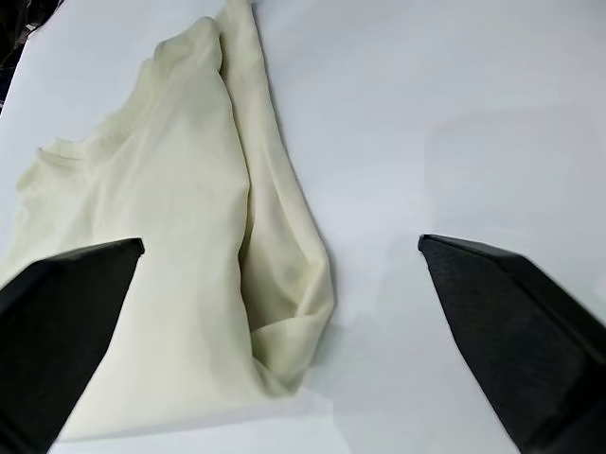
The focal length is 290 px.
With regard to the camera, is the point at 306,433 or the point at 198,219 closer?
the point at 306,433

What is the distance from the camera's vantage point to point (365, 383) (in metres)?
0.127

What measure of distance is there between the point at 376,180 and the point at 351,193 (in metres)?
0.014

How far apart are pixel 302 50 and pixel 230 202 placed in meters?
0.108

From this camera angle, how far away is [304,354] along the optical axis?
0.132 meters

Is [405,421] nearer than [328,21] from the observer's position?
Yes

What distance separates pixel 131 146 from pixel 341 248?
0.200 metres

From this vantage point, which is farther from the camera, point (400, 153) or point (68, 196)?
point (68, 196)

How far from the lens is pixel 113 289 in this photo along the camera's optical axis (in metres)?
0.086

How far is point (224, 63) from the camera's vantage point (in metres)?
0.213

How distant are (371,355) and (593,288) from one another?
84 millimetres

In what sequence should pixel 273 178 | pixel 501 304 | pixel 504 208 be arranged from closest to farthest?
pixel 501 304
pixel 504 208
pixel 273 178

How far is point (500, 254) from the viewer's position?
0.067 meters

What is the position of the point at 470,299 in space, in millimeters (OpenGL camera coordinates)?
(43, -15, -74)

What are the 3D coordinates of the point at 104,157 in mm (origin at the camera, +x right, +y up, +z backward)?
(-176, 73, -257)

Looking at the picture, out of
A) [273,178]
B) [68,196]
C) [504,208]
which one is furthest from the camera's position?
[68,196]

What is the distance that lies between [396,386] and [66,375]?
114 mm

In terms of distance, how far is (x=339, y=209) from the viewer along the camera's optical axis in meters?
0.148

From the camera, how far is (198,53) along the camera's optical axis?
0.221 m

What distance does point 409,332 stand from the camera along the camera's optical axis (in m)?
0.124

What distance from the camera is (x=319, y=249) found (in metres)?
0.142

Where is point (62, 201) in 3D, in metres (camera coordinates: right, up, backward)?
(-0.227, 0.036, -0.273)

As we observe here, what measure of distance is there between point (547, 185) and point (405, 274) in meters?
0.064
